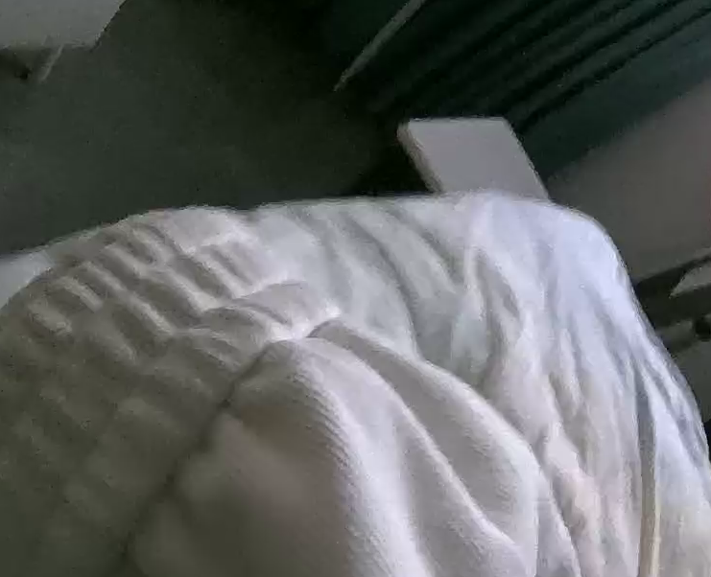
Q: Is the point at (10, 173) or is the point at (240, 198) the farther one from the camera?
A: the point at (240, 198)
Q: Camera distance of the point at (628, 59)? [centimeters]
A: 151cm
Q: What is the distance between the point at (10, 173) and the point at (102, 118), measured point to point? [centimeters]
A: 25cm
